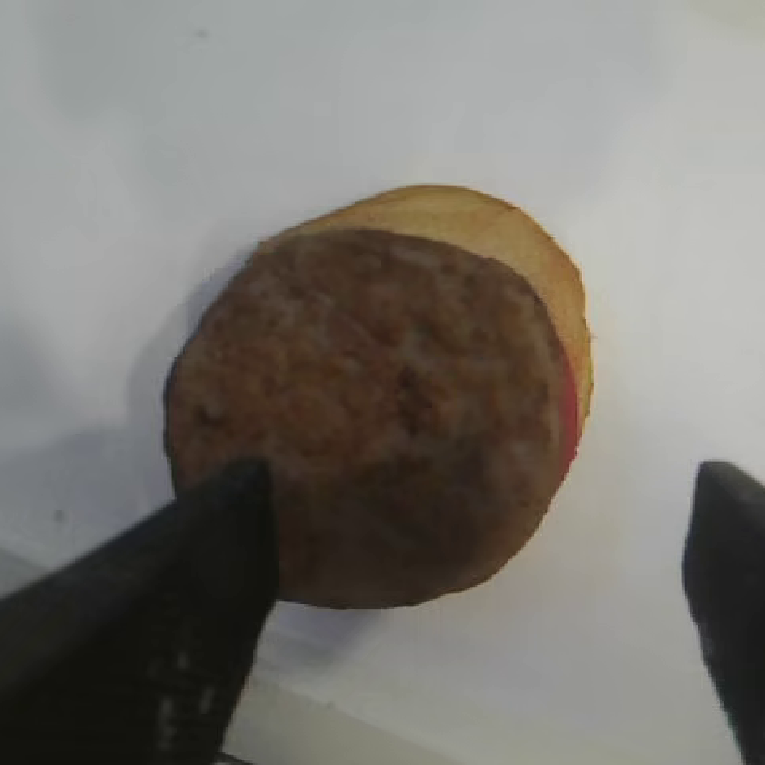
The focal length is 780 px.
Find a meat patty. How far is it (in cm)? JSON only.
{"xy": [372, 415], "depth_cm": 17.1}
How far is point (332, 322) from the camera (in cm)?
17.0
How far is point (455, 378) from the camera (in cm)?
17.2
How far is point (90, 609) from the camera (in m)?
0.074
